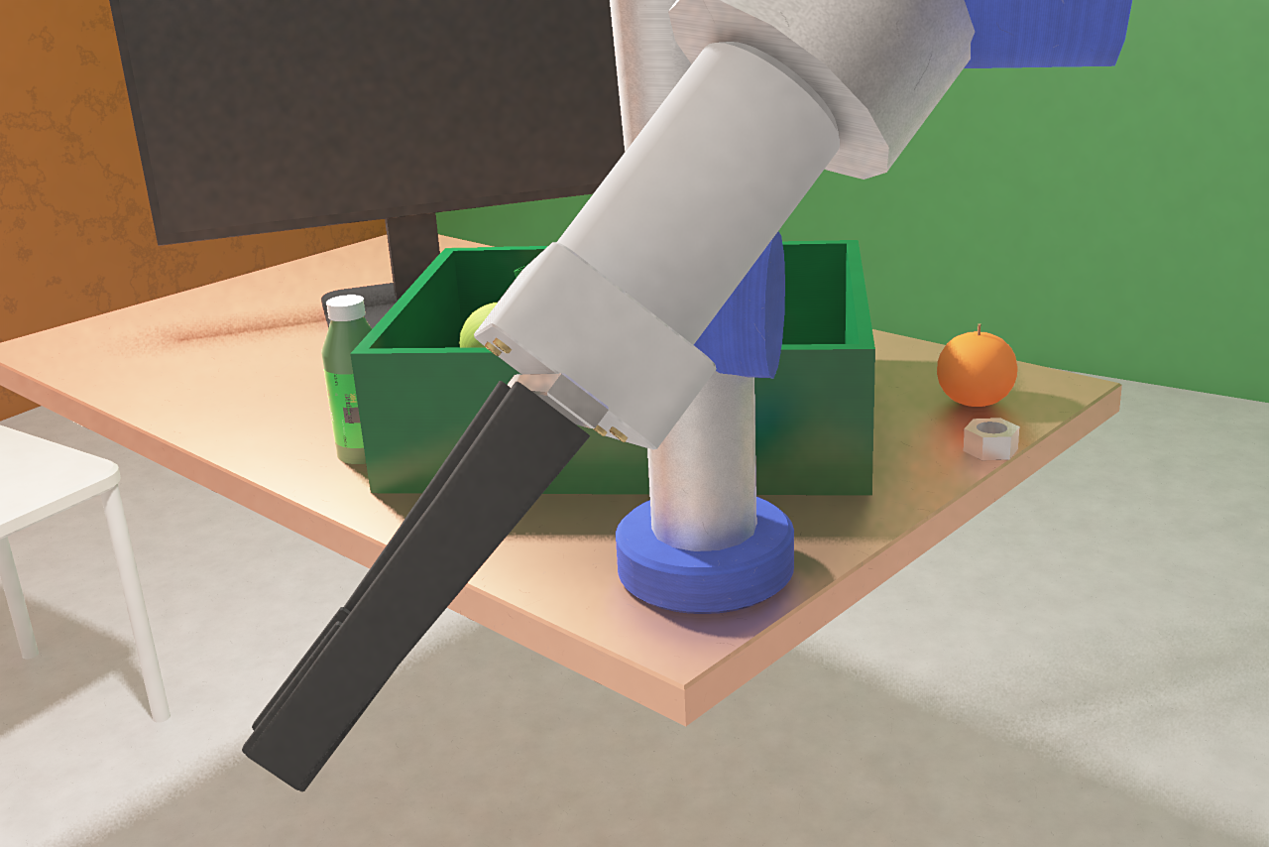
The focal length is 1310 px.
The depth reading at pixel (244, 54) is 1.4 meters.
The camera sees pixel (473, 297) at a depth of 1.3 meters.
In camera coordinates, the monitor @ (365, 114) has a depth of 1.4 meters.
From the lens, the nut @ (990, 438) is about 1.1 meters away.
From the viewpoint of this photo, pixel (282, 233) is 4.2 meters away.
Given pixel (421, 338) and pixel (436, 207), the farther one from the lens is pixel (436, 207).
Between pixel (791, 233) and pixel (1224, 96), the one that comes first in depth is pixel (1224, 96).
